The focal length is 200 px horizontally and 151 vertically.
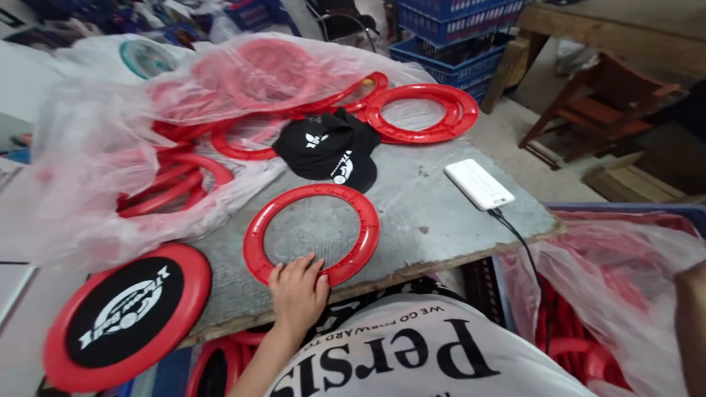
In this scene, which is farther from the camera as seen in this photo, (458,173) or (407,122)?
(407,122)

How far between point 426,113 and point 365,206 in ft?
1.355

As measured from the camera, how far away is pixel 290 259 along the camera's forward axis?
0.431 meters

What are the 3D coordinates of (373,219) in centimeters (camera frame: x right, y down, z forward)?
(4.6, 5.8, 40.7)

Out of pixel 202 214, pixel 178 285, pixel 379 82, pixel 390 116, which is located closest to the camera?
pixel 178 285

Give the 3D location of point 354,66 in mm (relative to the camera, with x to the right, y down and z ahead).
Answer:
(7, -487, 531)

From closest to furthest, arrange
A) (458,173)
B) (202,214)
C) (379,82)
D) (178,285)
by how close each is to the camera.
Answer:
(458,173) → (178,285) → (202,214) → (379,82)

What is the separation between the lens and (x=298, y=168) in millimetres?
547

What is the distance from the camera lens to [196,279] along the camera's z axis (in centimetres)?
44.4

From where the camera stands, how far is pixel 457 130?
45.7 centimetres

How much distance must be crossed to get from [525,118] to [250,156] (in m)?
1.621

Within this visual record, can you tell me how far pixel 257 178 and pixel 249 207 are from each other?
0.102 m

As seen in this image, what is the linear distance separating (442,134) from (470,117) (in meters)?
0.099

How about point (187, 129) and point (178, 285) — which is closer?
point (178, 285)

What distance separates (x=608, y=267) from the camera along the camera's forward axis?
1.814 feet

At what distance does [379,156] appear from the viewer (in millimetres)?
502

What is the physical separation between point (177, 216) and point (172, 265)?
0.144 metres

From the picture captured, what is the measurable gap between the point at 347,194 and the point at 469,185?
0.866ft

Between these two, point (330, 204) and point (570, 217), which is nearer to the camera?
point (330, 204)

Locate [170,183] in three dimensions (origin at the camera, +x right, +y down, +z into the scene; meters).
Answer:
(-0.497, -0.056, 0.594)

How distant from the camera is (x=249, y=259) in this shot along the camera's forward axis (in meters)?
0.439

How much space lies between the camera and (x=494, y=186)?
1.178ft

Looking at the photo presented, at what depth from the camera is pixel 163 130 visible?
0.659 metres
